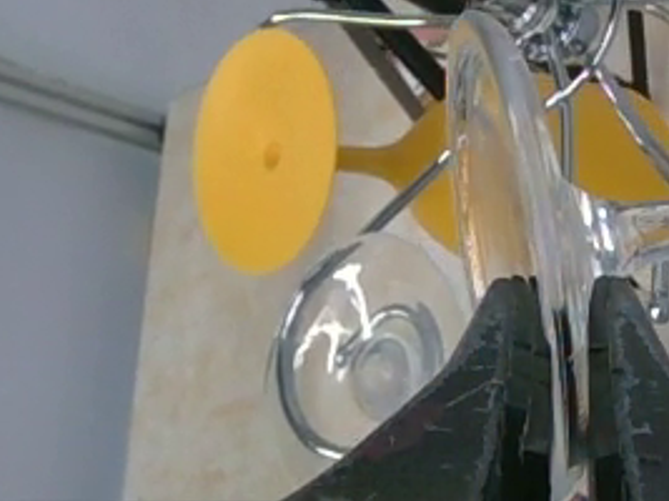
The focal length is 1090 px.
(1) the depth at pixel 665,83? Use cm.
Solution: 64.4 cm
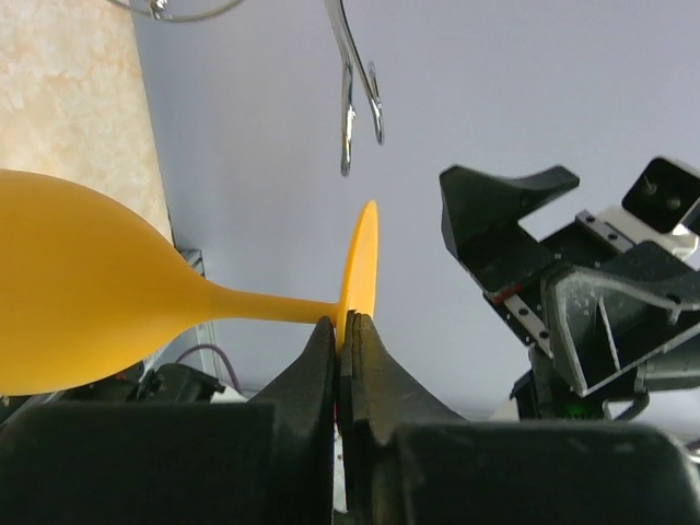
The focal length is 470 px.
(2) the depth at pixel 149,198? Use cm.
Solution: 64.4 cm
